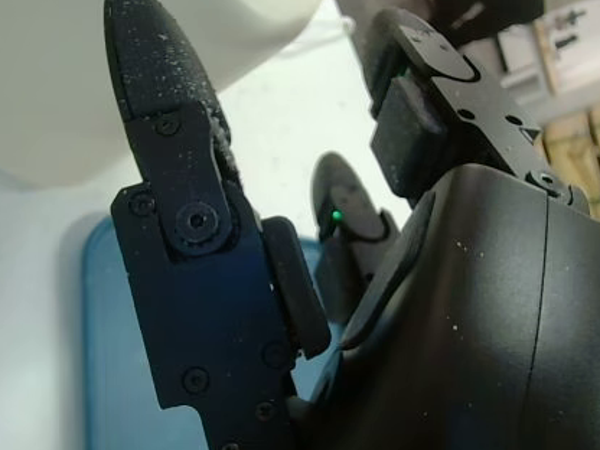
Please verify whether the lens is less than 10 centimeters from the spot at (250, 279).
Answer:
yes
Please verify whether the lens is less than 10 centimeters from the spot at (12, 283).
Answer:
no
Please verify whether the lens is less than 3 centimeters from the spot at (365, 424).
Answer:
no
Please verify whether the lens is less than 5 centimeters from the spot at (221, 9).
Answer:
no
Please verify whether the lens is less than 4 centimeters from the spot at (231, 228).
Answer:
no
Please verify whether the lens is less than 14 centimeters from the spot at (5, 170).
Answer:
no
